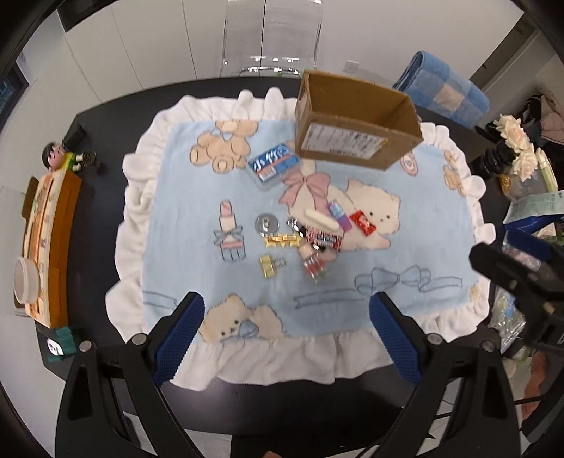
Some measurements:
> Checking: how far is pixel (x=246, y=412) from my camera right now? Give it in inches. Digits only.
10.1
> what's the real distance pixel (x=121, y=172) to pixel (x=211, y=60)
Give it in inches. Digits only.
40.4
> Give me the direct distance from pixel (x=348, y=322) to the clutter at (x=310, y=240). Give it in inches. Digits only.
5.8
